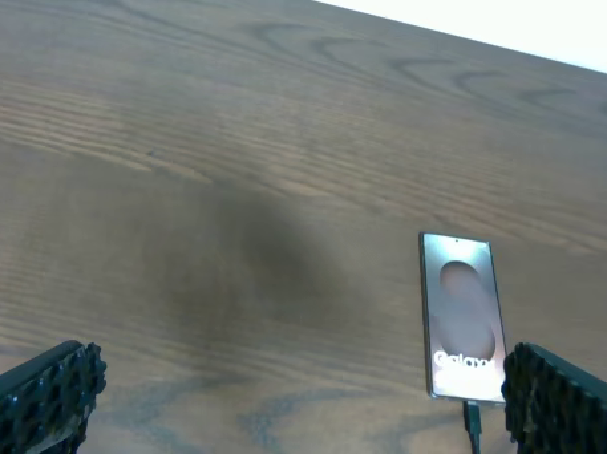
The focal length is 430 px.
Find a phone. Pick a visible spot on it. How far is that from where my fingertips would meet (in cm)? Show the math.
Where the fingertips would meet: pixel (299, 367), depth ≈ 9.5 cm
Phone: pixel (464, 328), depth ≈ 40.3 cm
Forward = object depth - fingertip depth = 40.3 - 9.5 = 30.8 cm
Right of the fingertips ≈ 15.1 cm
Down from the fingertips ≈ 7.3 cm
Straight-line distance = √(forward² + right² + down²) = √(30.8² + 15.1² + 7.3²) = 35.1 cm
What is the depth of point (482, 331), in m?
0.405
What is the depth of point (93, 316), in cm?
34.7
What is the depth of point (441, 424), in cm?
36.2
